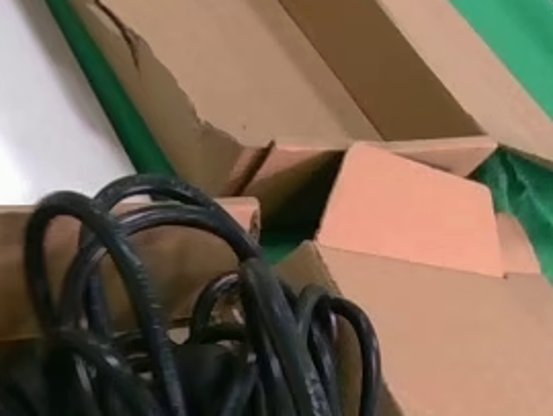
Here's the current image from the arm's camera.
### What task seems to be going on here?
Possibly packing or unpacking boxes

### Please tell me the depth of the empty box seen at (201, 5) as seen from the camera.
0.493m

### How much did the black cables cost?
Can't tell from the photo

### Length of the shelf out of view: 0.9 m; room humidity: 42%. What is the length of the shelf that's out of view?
The shelf is given as 0.9 m long.

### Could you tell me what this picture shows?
Coiled black cables lie in front of open brown cardboard boxes, with green material and a white surface behind them.

### Depth ordering question: the spot at (392, 363) in front of the spot at (517, 3) relative to the camera? Answer yes or no.
Yes

